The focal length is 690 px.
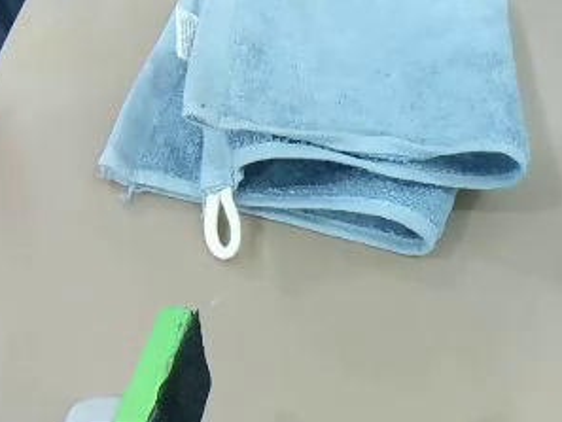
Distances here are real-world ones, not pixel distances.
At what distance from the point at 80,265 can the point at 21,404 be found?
70mm

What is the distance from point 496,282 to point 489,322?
20 millimetres

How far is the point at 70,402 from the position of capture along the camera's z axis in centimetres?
28.1

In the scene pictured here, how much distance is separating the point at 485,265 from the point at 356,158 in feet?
0.256

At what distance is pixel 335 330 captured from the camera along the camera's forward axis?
0.965 ft

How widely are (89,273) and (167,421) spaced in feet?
0.691

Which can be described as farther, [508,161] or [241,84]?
[241,84]

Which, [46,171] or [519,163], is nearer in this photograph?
[519,163]

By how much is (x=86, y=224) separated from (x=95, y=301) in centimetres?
4.1

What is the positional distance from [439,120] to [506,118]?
0.032 metres

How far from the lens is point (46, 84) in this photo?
369 mm

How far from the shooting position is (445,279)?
11.95 inches

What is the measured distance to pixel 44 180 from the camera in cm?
33.8

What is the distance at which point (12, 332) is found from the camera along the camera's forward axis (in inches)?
11.72

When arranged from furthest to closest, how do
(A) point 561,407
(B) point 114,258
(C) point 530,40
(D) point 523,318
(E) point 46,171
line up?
(C) point 530,40, (E) point 46,171, (B) point 114,258, (D) point 523,318, (A) point 561,407

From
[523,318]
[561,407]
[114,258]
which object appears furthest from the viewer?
[114,258]

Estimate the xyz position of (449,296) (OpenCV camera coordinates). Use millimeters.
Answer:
(74, 39, 299)

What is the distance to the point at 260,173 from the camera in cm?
32.9

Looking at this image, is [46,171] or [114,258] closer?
[114,258]

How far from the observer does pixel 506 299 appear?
297 millimetres

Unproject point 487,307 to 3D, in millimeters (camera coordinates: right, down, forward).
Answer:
(91, 44, 295)

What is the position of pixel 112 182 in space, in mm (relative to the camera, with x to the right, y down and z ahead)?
(-84, -13, 337)

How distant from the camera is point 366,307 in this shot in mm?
299
